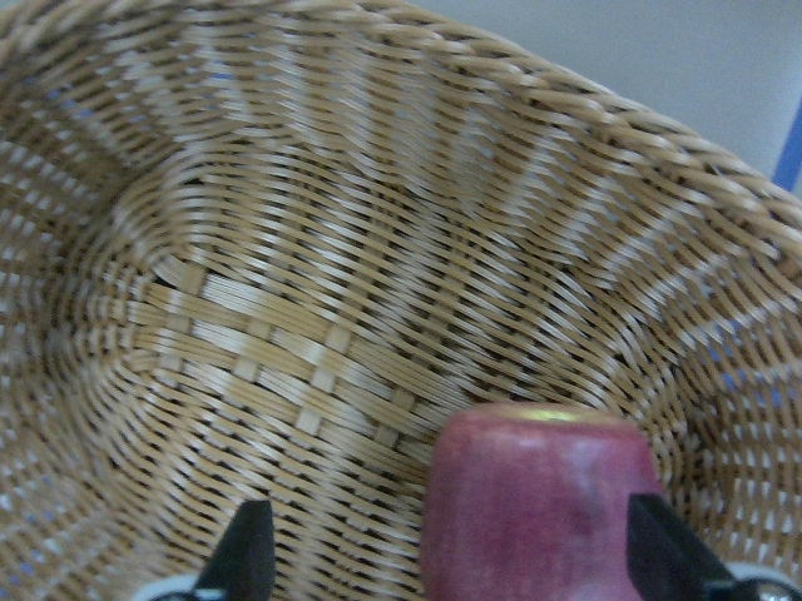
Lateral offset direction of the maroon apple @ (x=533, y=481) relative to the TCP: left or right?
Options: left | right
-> right
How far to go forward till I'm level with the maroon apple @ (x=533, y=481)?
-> 12 mm
